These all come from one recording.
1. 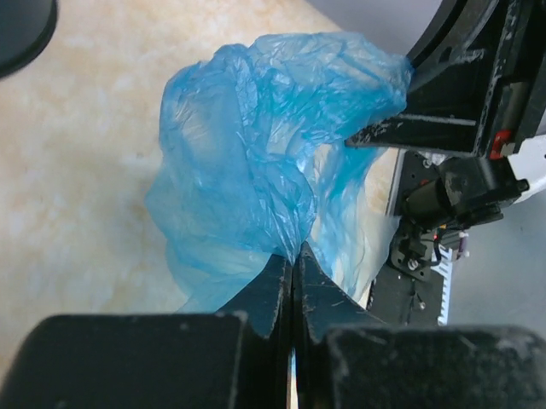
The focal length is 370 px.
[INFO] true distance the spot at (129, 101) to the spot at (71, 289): 19.3cm
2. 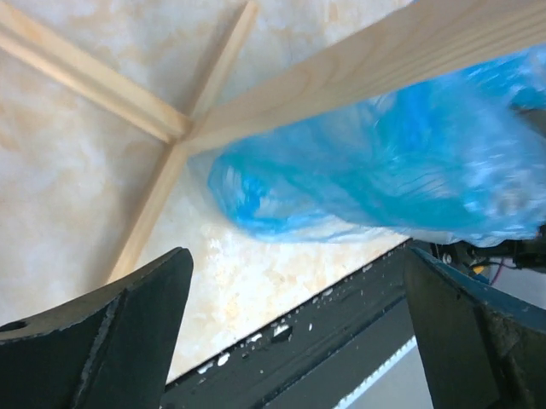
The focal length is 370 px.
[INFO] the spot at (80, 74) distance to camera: 22.6cm
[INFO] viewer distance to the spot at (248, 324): 32.9cm
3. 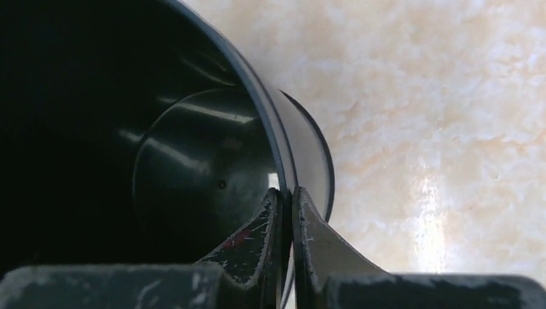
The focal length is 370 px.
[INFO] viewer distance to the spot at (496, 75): 36.1cm
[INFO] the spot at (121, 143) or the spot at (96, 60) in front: the spot at (96, 60)
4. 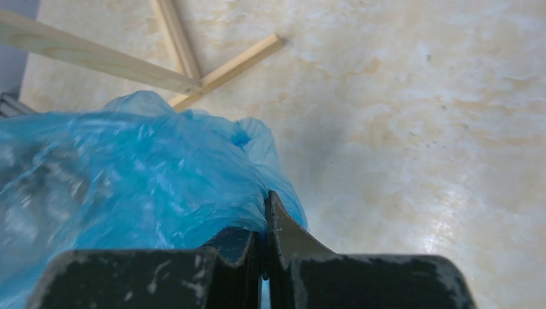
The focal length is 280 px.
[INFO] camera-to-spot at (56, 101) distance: 54.9cm
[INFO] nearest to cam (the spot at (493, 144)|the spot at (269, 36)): the spot at (493, 144)
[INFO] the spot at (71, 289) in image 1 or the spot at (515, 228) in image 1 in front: the spot at (71, 289) in image 1
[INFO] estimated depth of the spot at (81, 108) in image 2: 25.9cm
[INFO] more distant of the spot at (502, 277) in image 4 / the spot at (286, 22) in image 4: the spot at (286, 22) in image 4
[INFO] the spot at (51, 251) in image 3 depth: 26.0cm
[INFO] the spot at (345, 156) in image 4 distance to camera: 33.1cm
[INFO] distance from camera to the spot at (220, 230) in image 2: 31.6cm
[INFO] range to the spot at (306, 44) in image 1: 20.7cm
